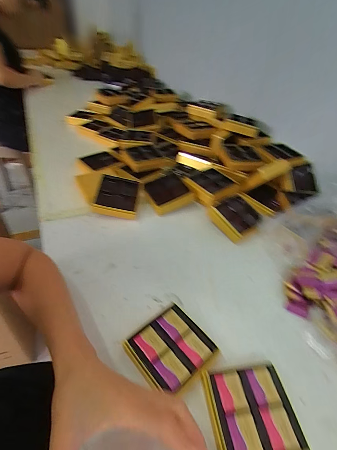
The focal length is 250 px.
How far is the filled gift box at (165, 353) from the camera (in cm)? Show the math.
Endpoints: (141, 375), (198, 326)
Real size ~ 10.5 cm
Apparent size = sqrt((198 - 141)**2 + (375 - 326)**2) = 75 px
Depth = focal length * real size / apparent size = 250 * 10.5 / 75 = 35.0 cm
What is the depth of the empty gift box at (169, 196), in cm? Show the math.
Endpoints: (149, 202), (186, 184)
Real size ~ 10.0 cm
Apparent size = sqrt((186 - 149)**2 + (202 - 184)**2) = 41 px
Depth = focal length * real size / apparent size = 250 * 10.0 / 41 = 61.0 cm
